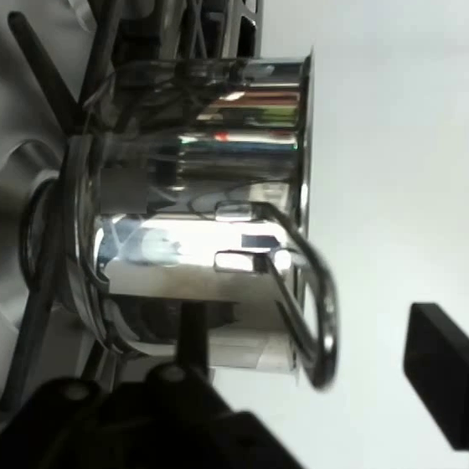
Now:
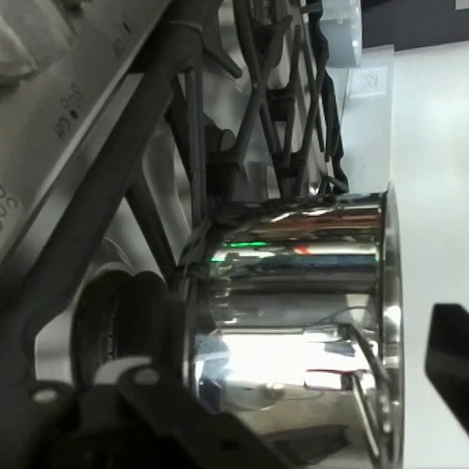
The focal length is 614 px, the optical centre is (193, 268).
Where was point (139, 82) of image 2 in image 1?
out of view
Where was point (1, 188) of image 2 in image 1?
out of view
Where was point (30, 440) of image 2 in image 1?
on the gripper
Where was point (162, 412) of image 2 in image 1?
on the gripper
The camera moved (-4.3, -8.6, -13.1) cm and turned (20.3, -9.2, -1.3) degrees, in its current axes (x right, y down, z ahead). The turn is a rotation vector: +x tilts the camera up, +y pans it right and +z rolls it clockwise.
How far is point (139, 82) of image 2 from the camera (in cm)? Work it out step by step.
Same point in image 1: out of view, so can't triangulate
Estimated depth ≈ 31.2 cm
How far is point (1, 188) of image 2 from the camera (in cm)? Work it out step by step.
Same point in image 1: out of view, so can't triangulate
Estimated depth ≈ 21.0 cm
